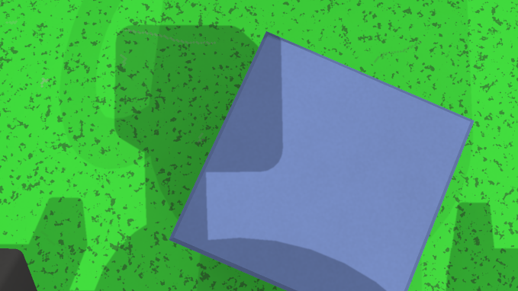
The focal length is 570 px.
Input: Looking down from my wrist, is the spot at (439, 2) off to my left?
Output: No.
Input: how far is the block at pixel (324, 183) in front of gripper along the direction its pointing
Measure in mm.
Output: About 23 millimetres.
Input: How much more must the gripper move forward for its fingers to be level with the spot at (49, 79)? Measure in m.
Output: It's 0.082 metres.
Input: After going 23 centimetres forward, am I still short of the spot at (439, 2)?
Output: No.
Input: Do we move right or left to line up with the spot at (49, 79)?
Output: Left, judging by the image.
